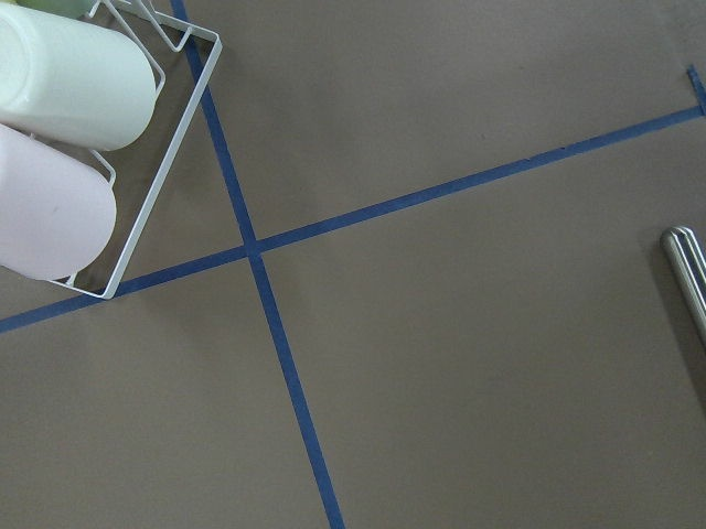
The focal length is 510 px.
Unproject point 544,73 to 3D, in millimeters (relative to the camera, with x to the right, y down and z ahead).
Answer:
(160, -164, 431)

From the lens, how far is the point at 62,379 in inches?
14.65

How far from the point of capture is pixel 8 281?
38.1 cm

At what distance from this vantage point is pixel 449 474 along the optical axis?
14.82 inches

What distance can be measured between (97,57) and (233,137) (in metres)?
0.14

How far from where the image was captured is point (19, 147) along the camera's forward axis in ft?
0.81

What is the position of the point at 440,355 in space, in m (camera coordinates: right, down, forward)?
(0.066, 0.067, 0.390)

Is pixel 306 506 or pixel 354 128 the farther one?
pixel 354 128

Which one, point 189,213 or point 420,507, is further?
point 189,213

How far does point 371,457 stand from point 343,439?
0.079ft

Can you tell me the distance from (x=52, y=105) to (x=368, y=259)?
0.23 meters

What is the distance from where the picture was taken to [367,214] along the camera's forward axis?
0.40m

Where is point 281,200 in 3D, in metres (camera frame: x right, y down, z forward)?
(-0.056, -0.053, 0.402)

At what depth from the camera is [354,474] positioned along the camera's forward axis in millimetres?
373

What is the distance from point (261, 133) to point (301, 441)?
0.24 m

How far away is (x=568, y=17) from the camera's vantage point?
0.44 meters

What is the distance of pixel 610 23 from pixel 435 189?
0.22 meters

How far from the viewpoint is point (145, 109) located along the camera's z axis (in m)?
0.31

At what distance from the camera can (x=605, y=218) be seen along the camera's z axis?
41.4 cm

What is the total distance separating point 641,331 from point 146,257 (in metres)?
0.39

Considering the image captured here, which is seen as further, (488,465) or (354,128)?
(354,128)
